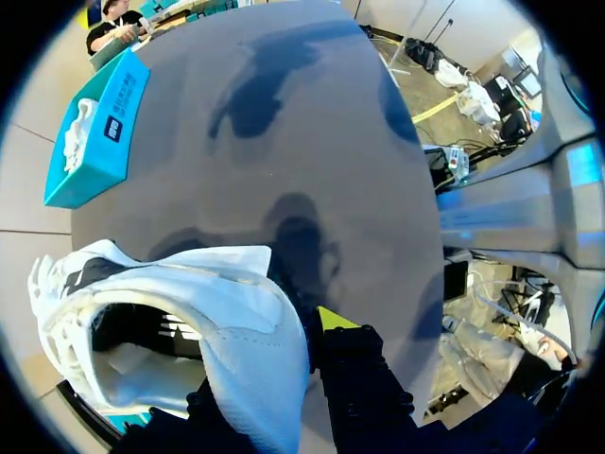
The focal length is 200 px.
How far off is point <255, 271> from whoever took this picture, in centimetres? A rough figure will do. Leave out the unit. 11
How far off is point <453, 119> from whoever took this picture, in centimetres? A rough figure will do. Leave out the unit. 119
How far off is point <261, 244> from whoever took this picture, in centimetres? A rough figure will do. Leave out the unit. 32
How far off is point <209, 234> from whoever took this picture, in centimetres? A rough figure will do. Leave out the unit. 31
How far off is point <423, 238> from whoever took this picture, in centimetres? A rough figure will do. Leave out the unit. 33
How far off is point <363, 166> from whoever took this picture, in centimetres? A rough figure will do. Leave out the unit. 33
